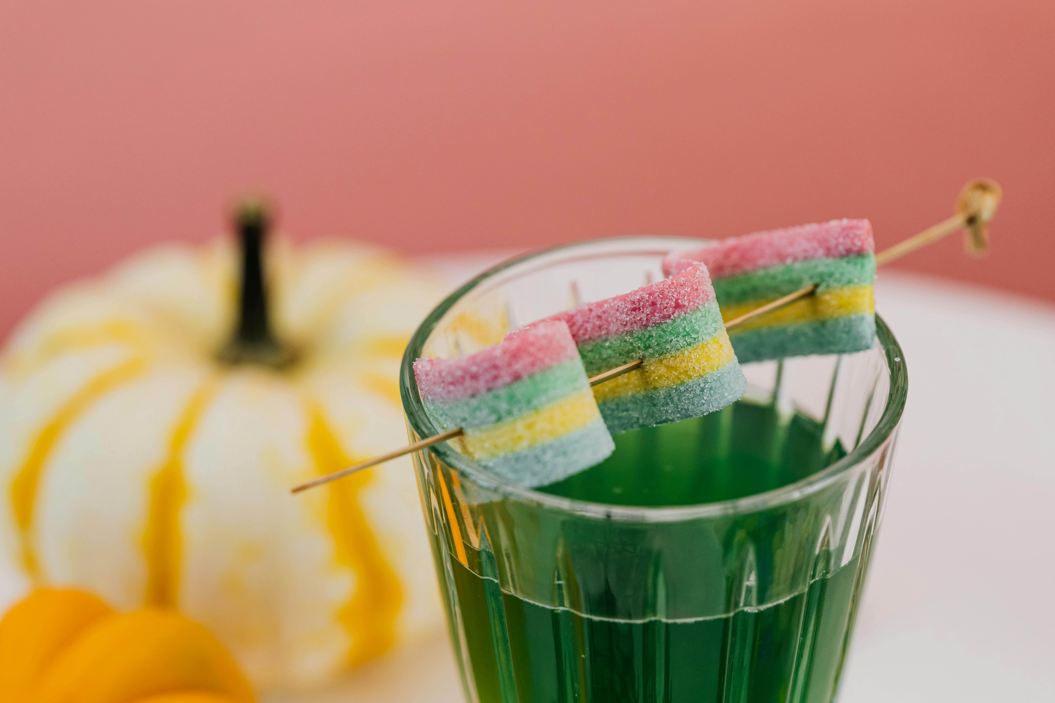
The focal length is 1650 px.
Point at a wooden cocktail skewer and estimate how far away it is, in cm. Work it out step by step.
Pixel: (966, 215)
Opposite edges: (296, 489), (998, 205)
Span in the image = √((998 − 296)² + (489 − 205)²) = 757 px
True span ≈ 12.1 cm
Depth = focal length × true span / span in the image = 1650 × 12.1 / 757 = 26.4 cm
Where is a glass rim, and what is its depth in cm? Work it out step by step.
Pixel: (640, 513)
Opposite edges: (400, 395), (881, 446)
Span in the image = √((881 − 400)² + (446 − 395)²) = 484 px
True span ≈ 6.6 cm
Depth = focal length × true span / span in the image = 1650 × 6.6 / 484 = 22.5 cm
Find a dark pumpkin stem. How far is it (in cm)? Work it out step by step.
Pixel: (253, 294)
Opposite edges: (251, 197), (255, 362)
Span in the image = √((255 − 251)² + (362 − 197)²) = 165 px
True span ≈ 3.6 cm
Depth = focal length × true span / span in the image = 1650 × 3.6 / 165 = 36.0 cm
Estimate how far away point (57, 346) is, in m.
0.372
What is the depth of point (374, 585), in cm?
33.5
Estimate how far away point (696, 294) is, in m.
0.225
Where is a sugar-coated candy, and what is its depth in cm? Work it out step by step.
Pixel: (786, 274)
Opposite edges: (664, 272), (872, 295)
Span in the image = √((872 − 664)² + (295 − 272)²) = 209 px
True span ≈ 3.2 cm
Depth = focal length × true span / span in the image = 1650 × 3.2 / 209 = 25.3 cm
